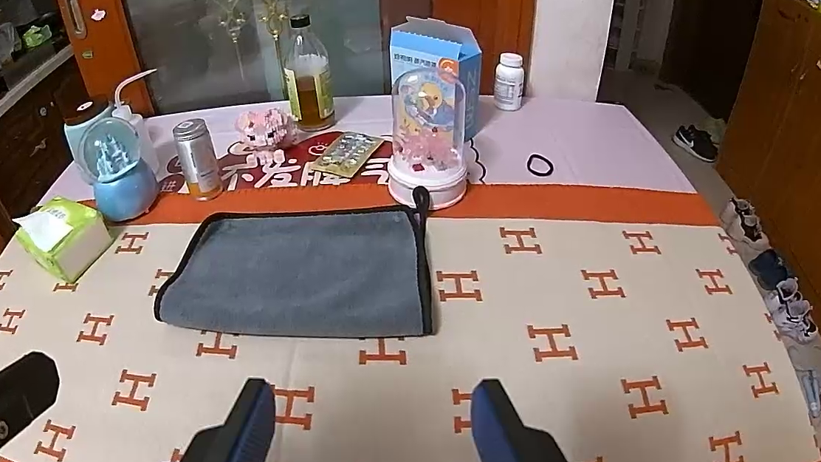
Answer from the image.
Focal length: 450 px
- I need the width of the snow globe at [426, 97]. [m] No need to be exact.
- 0.09 metres
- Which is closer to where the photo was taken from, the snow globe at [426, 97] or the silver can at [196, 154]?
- The snow globe
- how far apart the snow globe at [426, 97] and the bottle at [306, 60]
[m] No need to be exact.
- 0.27 metres
